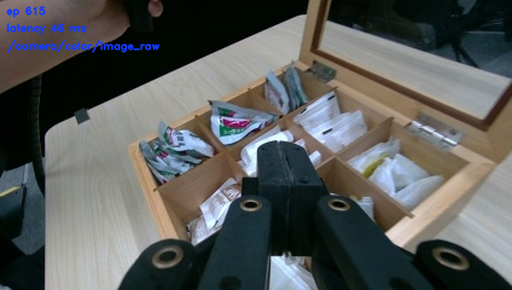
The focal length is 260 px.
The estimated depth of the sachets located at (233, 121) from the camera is 28.1 centimetres.
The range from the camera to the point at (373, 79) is 25.8 centimetres.
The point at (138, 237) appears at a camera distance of 28.2 centimetres.
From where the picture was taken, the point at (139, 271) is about 5.0 centimetres away.
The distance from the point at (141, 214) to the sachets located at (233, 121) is 15.3 centimetres.
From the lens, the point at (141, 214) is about 30.3 centimetres away.
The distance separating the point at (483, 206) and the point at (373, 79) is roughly 15.7 centimetres.
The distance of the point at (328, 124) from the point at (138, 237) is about 23.4 centimetres.
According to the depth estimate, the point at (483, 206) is 24.2 centimetres from the camera.
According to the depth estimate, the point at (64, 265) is 27.4 centimetres from the camera.
